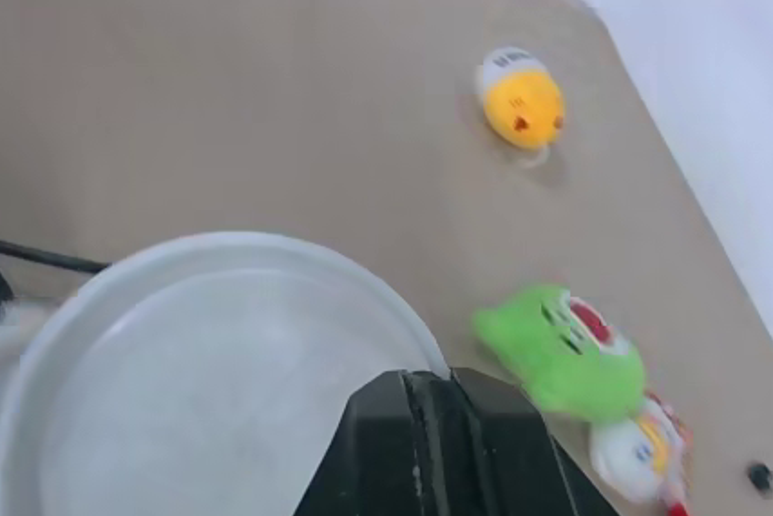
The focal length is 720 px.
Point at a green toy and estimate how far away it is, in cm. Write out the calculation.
Position in the image: (578, 370)
Edge pixels: (511, 301), (627, 417)
Apparent size = sqrt((627 - 511)**2 + (417 - 301)**2) = 164 px
Actual size ~ 9.6 cm
Distance = focal length * actual size / apparent size = 720 * 9.6 / 164 = 42.1 cm
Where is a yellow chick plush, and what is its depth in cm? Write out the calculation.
Position in the image: (522, 100)
Edge pixels: (489, 56), (551, 141)
Apparent size = sqrt((551 - 489)**2 + (141 - 56)**2) = 105 px
Actual size ~ 8.7 cm
Distance = focal length * actual size / apparent size = 720 * 8.7 / 105 = 59.7 cm
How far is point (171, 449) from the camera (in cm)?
10.8
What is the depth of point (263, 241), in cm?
10.9
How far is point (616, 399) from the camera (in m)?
0.41
